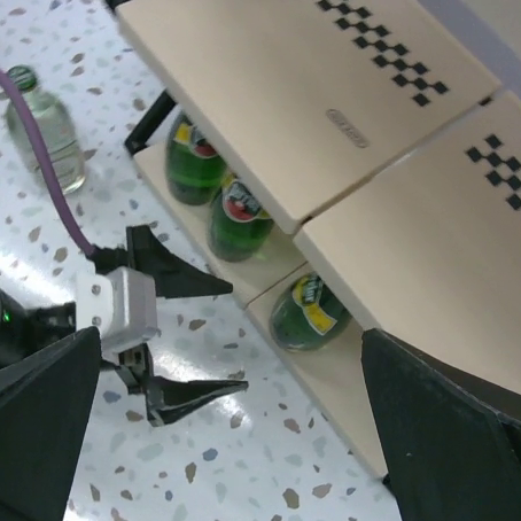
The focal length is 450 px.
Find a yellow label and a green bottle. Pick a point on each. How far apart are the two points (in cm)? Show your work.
Yellow label: at (308, 289), depth ≈ 39.0 cm
Green bottle: at (308, 316), depth ≈ 39.5 cm
Difference in the image plane ≈ 2.3 cm
Depth difference = 39.5 - 39.0 = 0.5 cm
Distance = √(difference in the image plane² + depth difference²) = √(2.3² + 0.5²) = 2.4 cm
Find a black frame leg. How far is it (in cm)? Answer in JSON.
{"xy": [137, 142], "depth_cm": 55.8}
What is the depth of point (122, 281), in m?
0.262
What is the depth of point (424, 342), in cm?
29.7
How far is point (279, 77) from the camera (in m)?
0.357
